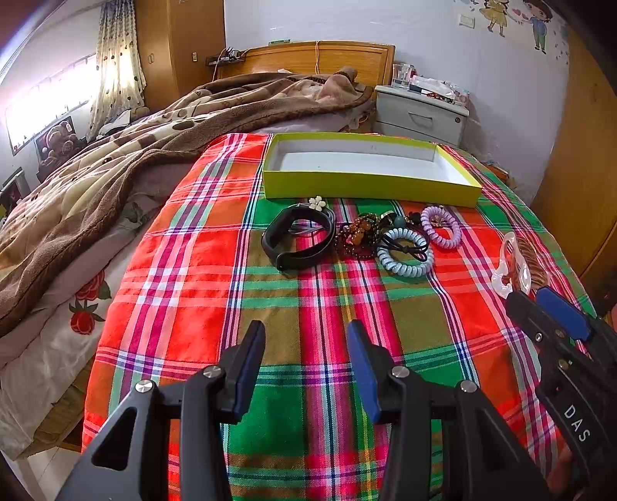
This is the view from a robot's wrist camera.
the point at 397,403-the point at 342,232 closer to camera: The point at 397,403.
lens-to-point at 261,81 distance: 42.2 in.
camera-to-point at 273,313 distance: 6.3 in.
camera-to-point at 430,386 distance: 2.8 in.
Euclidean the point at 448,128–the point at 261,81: 41.5 in.
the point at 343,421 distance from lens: 4.3 in.
